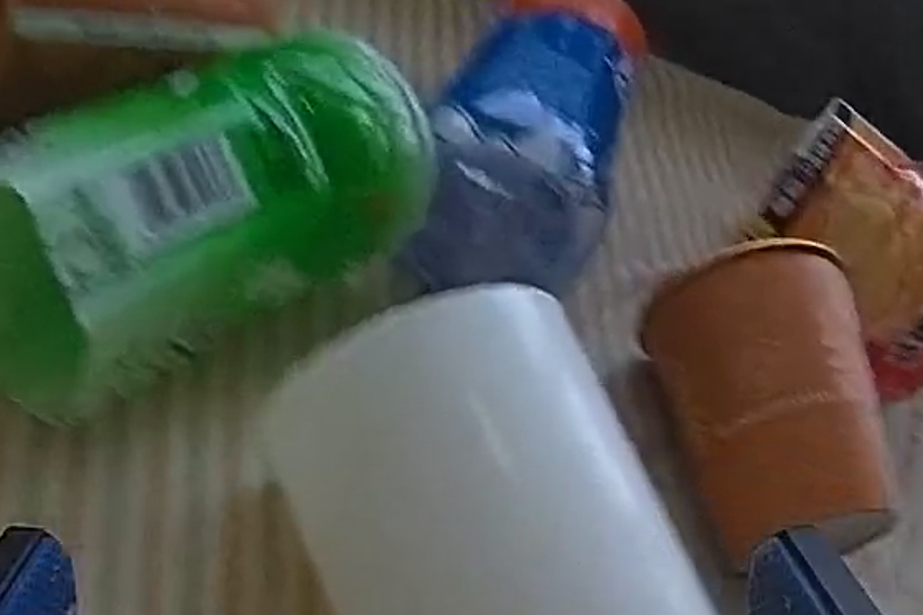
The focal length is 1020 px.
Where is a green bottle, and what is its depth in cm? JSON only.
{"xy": [98, 238], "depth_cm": 19.0}
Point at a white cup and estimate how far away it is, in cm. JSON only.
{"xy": [510, 581], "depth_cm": 17.8}
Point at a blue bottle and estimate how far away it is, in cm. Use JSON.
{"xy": [528, 119], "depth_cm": 28.0}
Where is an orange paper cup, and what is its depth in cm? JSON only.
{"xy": [757, 335], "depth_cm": 28.0}
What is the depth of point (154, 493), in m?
0.22
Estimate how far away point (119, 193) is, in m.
0.20
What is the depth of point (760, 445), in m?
0.27
